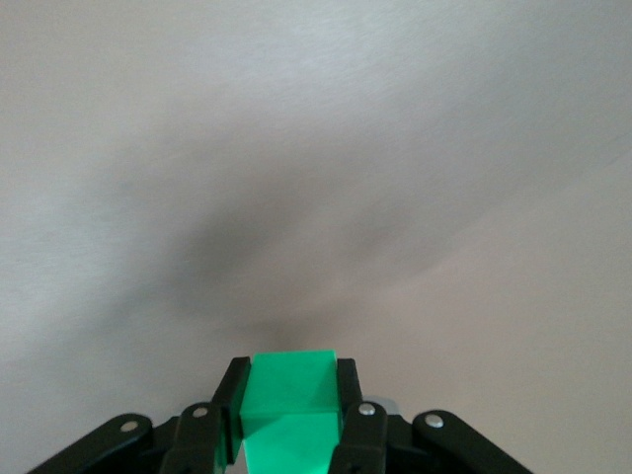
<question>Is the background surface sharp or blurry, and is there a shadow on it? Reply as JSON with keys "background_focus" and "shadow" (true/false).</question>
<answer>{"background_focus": "blurry", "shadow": true}</answer>
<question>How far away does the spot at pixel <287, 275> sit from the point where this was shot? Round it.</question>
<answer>about 23 centimetres</answer>
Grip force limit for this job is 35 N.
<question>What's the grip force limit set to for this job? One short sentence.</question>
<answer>The grip force limit is 35 N.</answer>
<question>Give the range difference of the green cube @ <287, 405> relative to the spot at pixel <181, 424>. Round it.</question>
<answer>about 2 centimetres</answer>
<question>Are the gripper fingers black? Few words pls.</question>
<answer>Yes, they're black.</answer>
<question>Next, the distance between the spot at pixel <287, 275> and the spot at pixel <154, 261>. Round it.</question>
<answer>about 8 centimetres</answer>
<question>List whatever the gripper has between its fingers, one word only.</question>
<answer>Block</answer>
